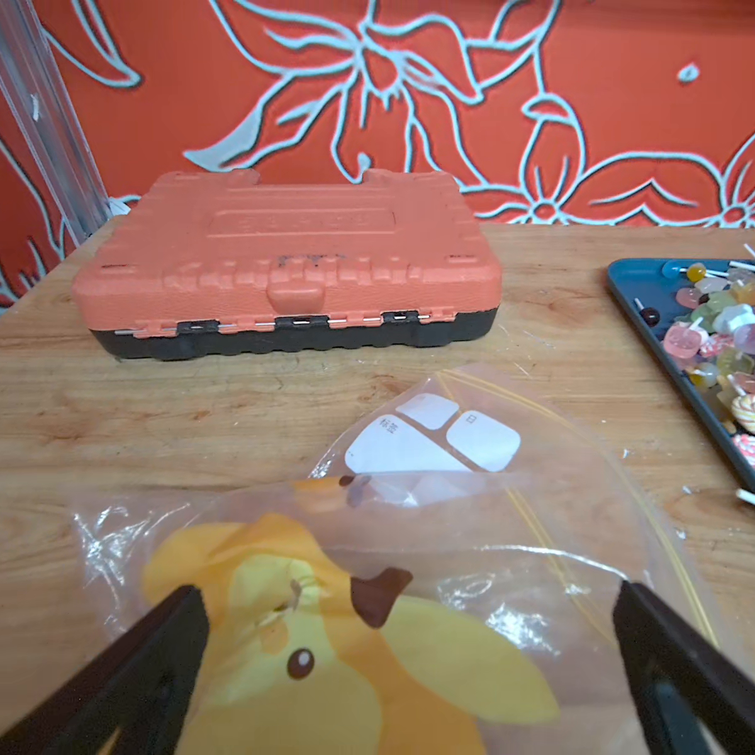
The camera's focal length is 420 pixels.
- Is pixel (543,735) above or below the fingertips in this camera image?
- Below
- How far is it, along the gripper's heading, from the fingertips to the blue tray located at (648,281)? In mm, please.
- 305 mm
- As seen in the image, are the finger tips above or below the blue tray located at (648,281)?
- Below
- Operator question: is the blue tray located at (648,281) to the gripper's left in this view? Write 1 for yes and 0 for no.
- 0
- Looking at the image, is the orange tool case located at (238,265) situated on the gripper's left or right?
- Left
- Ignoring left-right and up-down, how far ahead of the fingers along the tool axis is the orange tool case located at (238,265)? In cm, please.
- 19.5 cm
